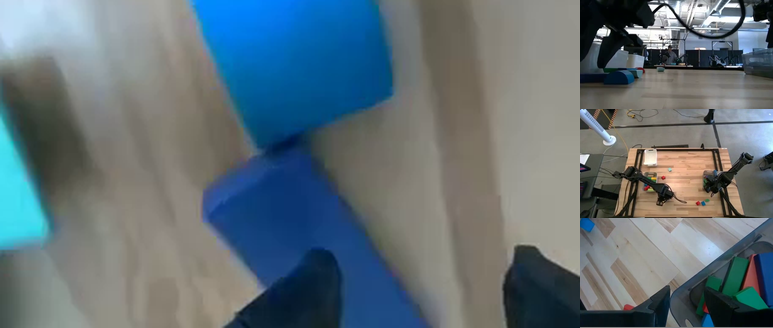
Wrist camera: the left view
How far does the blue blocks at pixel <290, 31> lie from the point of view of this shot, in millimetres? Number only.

96

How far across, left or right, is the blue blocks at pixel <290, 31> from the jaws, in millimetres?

left by 24

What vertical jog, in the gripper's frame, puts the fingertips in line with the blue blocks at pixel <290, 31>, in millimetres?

up by 47

